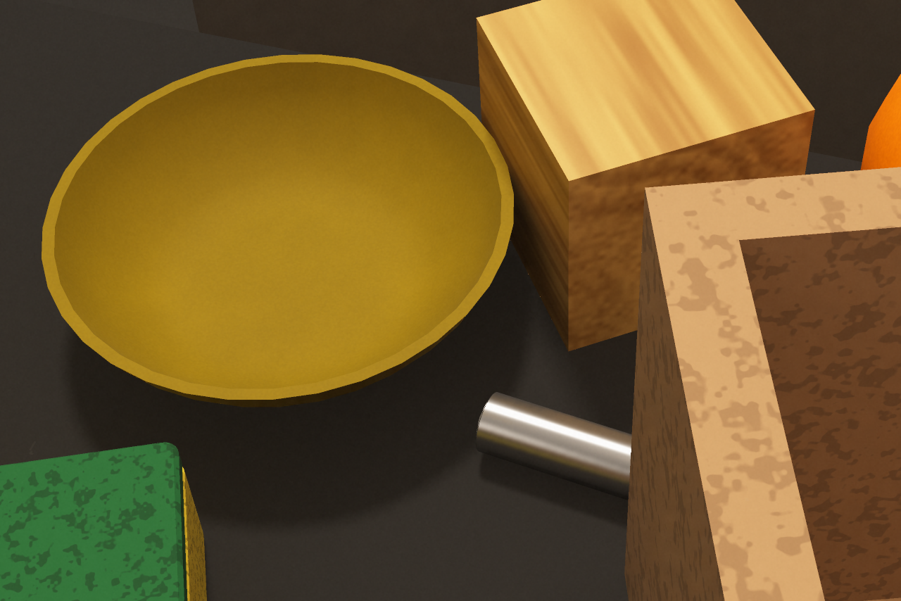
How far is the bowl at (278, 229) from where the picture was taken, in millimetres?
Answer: 428
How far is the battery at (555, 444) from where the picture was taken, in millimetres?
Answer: 369
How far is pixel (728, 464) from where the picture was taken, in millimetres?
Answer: 234
